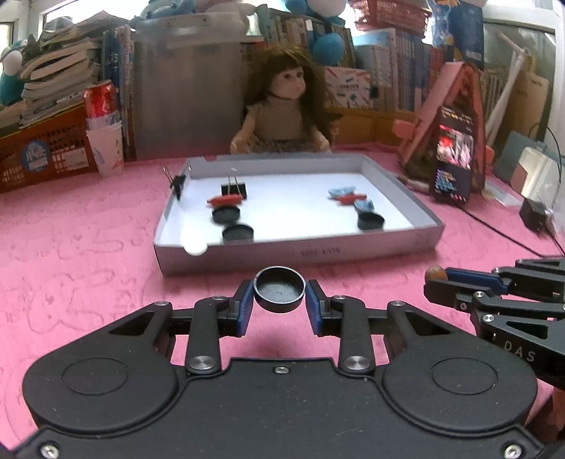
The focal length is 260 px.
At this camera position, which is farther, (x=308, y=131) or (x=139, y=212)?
(x=308, y=131)

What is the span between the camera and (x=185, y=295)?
0.687ft

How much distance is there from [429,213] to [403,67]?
1.619 ft

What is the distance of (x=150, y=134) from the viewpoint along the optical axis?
47.6cm

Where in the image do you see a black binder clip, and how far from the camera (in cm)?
[233,189], 34.9 cm

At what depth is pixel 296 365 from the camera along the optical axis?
0.060 metres

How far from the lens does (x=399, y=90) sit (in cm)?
58.0

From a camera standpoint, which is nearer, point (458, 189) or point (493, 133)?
point (458, 189)

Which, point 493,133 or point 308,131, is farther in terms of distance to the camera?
point 493,133

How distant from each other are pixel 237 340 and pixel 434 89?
1.843ft

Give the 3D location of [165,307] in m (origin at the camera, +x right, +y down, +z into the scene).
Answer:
(-0.046, 0.034, 0.094)

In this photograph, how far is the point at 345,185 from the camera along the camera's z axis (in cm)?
40.6

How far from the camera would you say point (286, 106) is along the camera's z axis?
1.480ft

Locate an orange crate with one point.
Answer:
(42, 152)

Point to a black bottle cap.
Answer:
(279, 290)

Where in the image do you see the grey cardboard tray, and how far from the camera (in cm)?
(296,251), 23.3 cm

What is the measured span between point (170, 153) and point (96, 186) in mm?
172

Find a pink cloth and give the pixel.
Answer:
[81, 247]

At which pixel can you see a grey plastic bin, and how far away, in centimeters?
[191, 81], 46.2 centimeters

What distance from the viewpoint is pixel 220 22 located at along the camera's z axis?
1.369 feet

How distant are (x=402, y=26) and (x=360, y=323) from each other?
0.739 metres

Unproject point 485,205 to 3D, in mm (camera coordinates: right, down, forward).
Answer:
(384, -32, 388)

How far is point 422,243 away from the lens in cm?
26.4
